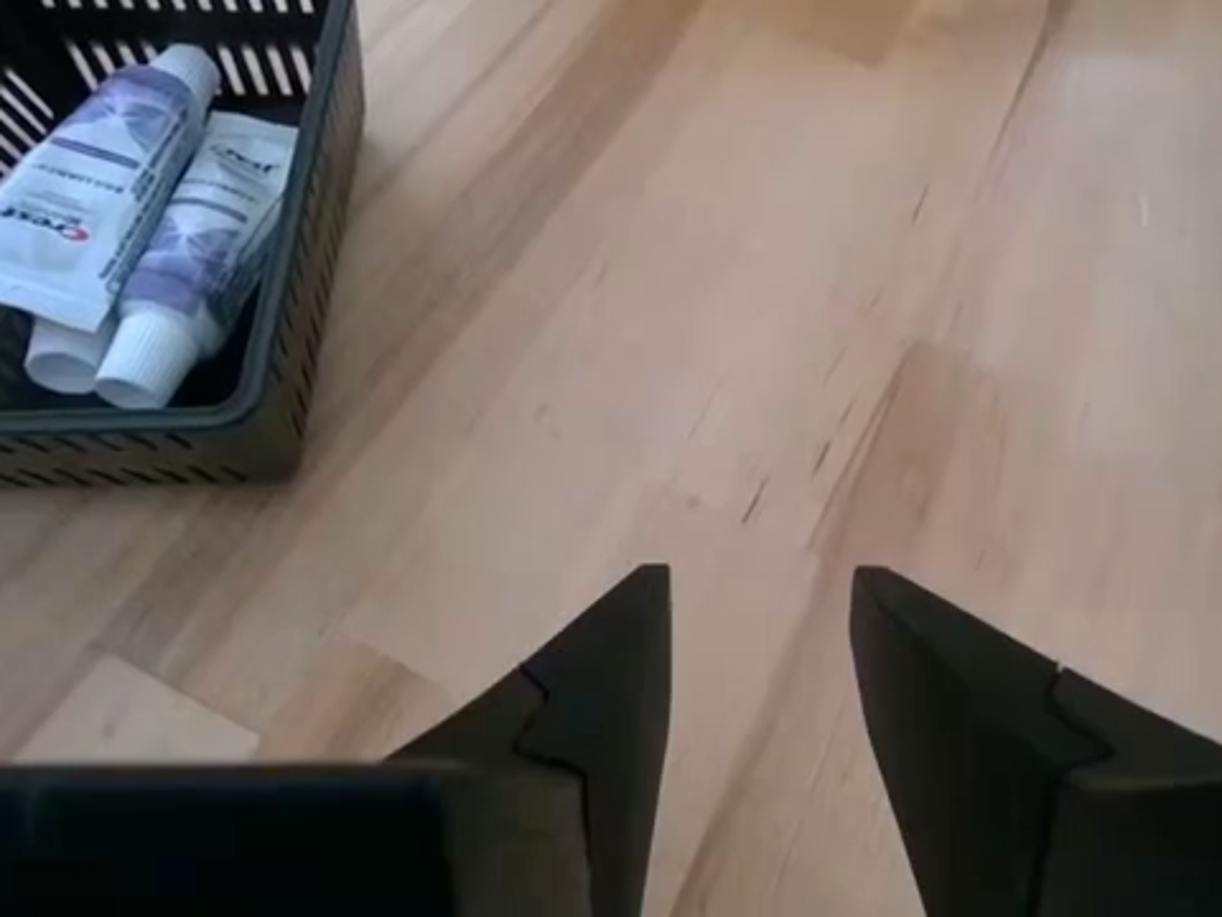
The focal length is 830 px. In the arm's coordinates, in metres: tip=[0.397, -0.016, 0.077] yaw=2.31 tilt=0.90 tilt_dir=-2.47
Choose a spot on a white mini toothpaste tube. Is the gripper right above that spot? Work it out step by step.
White mini toothpaste tube: at (36, 253)
Going straight down, the gripper lands at: (705, 748)
Offset right in the picture: about -0.156 m
Offset up in the picture: about 0.098 m
Picture right, in the arm's axes = (cos(yaw), sin(yaw)) = (cos(2.31), sin(2.31)) = (-0.674, 0.739)
Picture up, in the arm's axes = (-sin(yaw), cos(yaw)) = (-0.739, -0.674)
Move = offset right * picture right + offset up * picture up = -0.156 * (-0.674, 0.739) + 0.098 * (-0.739, -0.674) = (0.033, -0.181) m
New position = tip + move = (0.397, -0.016) + (0.033, -0.181) = (0.430, -0.197) m
Distance to move = sqrt(0.033^2 + (-0.181)^2) = 0.184 m
Lined up (within 0.02 m)? 0.184 >= 0.02, so no
